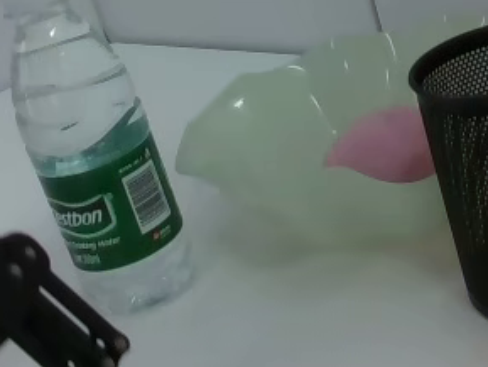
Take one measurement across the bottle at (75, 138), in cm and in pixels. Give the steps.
Physical span ≈ 5.9 cm
Edges: (29, 157), (144, 112)
Span in pixels = sqrt((144 - 29)^2 + (157 - 112)^2) = 123 px
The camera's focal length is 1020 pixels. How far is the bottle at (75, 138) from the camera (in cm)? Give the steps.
Distance from the camera = focal length * physical span / span in pixels = 1020 * 5.9 / 123 = 48.9 cm
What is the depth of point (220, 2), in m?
0.90
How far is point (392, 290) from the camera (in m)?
0.46
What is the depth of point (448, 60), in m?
0.43
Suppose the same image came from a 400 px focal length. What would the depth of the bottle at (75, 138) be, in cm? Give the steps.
Distance from the camera = focal length * physical span / span in pixels = 400 * 5.9 / 123 = 19.2 cm
